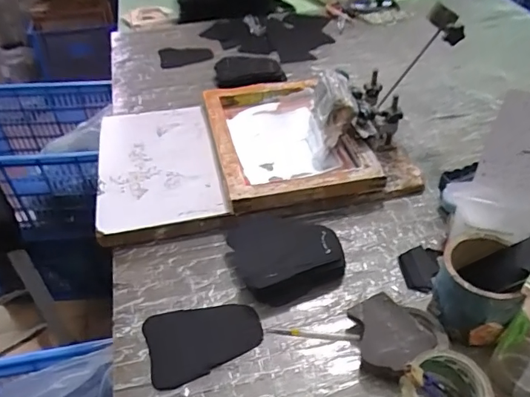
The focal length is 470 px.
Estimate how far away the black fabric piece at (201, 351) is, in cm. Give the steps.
Edge pixels: (148, 354), (263, 333)
Physical size: about 15.5 cm
Size in pixels = sqrt((263 - 148)^2 + (354 - 333)^2) = 117 px
Depth = focal length * physical size / size in pixels = 470 * 15.5 / 117 = 62.3 cm
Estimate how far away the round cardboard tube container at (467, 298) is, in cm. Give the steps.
Edge pixels: (467, 234), (467, 342)
Physical size: about 14.2 cm
Size in pixels = 342 - 234 = 108 px
Depth = focal length * physical size / size in pixels = 470 * 14.2 / 108 = 61.8 cm
